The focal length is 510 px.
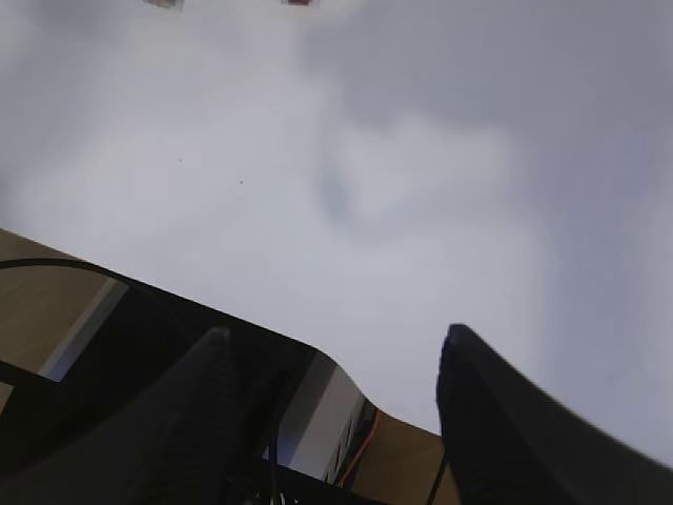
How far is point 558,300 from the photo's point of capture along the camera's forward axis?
281 millimetres

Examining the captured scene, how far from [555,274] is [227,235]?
0.18 metres

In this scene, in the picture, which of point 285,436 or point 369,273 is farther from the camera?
point 285,436

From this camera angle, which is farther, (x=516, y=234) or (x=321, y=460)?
(x=321, y=460)

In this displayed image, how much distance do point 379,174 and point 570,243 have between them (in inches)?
4.20

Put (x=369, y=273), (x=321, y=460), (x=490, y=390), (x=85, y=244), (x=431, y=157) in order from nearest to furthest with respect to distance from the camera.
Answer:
1. (x=490, y=390)
2. (x=431, y=157)
3. (x=369, y=273)
4. (x=85, y=244)
5. (x=321, y=460)

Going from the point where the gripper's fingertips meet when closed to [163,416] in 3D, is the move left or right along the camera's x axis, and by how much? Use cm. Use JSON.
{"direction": "left", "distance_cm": 2.6}

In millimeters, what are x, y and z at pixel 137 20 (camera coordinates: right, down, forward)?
(-110, -116, 284)

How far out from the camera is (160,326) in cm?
61.0

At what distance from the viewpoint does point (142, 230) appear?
1.036ft

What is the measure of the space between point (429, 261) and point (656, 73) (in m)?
0.14

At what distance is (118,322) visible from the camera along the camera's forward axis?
624mm

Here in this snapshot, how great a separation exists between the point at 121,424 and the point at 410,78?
0.745 ft

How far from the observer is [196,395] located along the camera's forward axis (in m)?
0.09

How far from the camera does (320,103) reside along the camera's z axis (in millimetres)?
277

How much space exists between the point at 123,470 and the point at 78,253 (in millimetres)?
295

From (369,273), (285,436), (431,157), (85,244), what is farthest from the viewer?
(285,436)

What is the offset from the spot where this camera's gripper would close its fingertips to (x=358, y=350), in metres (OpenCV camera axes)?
(0.013, 0.045, 0.189)

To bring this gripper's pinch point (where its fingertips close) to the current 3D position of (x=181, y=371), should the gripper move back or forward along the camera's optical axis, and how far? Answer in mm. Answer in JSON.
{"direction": "back", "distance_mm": 27}

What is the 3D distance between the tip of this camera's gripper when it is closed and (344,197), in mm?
173

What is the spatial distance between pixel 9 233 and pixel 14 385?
0.917 feet

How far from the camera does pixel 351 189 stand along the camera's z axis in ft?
0.94

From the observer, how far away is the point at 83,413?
1.766 feet

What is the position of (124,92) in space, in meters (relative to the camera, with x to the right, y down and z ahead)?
(-0.122, -0.080, 0.295)

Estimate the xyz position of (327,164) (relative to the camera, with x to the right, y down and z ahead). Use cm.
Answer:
(-0.6, -3.8, 28.5)

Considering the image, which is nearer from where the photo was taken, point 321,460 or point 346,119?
point 346,119

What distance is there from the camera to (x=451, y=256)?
0.936 ft
